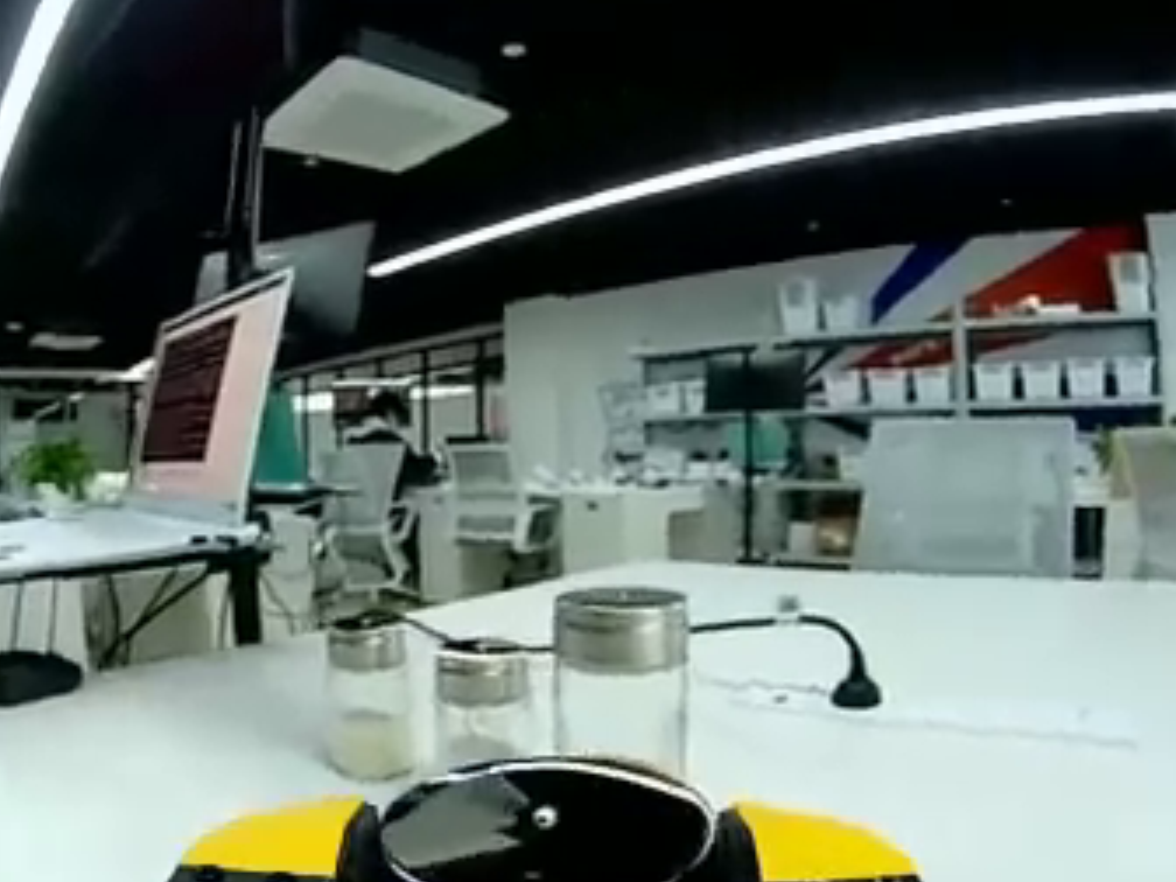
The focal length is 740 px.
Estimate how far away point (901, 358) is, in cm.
480.4
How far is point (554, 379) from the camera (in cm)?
569.8
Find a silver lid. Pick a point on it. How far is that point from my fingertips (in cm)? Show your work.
Where the fingertips would meet: pixel (613, 777), depth ≈ 12.8 cm
Silver lid: pixel (624, 628), depth ≈ 27.5 cm
Forward = object depth − fingertip depth = 27.5 − 12.8 = 14.7 cm
Right of the fingertips ≈ 1.6 cm
Down from the fingertips ≈ 0.2 cm
Total distance = √(forward² + right² + down²) = √(14.7² + 1.6² + 0.2²) = 14.8 cm
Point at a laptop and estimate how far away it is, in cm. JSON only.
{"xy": [183, 512], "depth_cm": 69.6}
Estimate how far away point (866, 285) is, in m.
5.032
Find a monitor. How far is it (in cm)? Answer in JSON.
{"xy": [197, 418], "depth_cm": 71.7}
